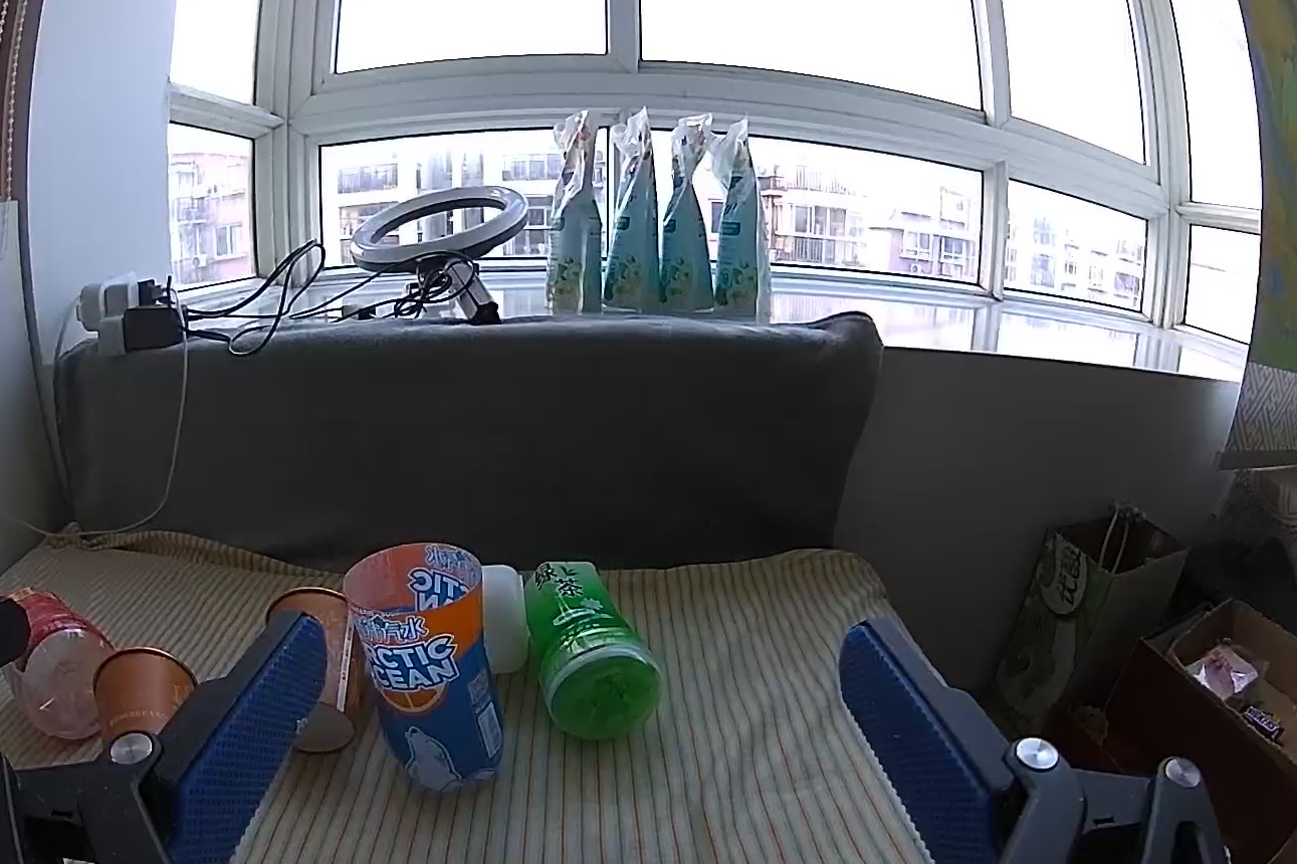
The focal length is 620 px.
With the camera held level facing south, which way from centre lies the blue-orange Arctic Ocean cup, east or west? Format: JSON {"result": "east"}
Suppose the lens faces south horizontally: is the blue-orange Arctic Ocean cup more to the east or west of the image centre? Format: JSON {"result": "east"}
